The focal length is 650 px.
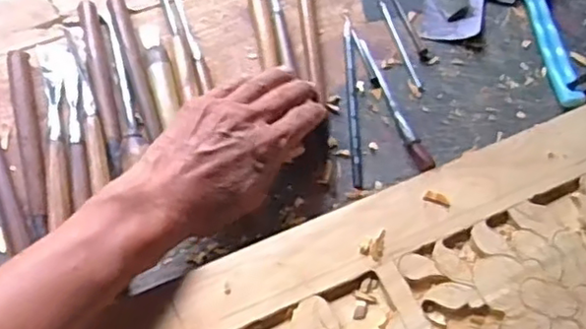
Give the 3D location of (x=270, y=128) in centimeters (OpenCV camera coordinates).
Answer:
(-1.6, -2.6, 47.7)

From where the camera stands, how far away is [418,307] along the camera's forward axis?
0.436 meters

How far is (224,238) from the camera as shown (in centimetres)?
51.5

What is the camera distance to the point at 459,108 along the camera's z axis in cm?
56.7

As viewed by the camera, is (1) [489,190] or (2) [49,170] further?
(2) [49,170]

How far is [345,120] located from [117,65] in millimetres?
208

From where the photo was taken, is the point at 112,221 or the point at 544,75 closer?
the point at 112,221

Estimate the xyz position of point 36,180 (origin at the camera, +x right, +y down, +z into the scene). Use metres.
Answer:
(-0.210, 0.013, 0.535)

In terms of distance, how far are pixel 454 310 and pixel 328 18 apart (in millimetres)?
307

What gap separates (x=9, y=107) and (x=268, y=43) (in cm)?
23.4

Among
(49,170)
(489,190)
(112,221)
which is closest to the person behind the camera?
(112,221)

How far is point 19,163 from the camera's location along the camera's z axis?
21.59 inches

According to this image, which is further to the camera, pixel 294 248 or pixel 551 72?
pixel 551 72

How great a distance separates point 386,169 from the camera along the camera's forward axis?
1.784ft

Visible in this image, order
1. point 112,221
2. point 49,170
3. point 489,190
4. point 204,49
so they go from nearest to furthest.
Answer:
point 112,221, point 489,190, point 49,170, point 204,49

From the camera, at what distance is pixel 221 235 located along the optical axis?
1.696 feet

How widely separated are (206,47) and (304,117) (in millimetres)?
149

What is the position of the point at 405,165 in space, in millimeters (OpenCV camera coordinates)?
(95, 1, 543)

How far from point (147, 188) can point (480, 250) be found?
235 millimetres

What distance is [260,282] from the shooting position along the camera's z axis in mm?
445

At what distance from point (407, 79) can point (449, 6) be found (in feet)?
0.295

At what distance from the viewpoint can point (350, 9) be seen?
2.023ft

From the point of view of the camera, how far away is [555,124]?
1.617 ft
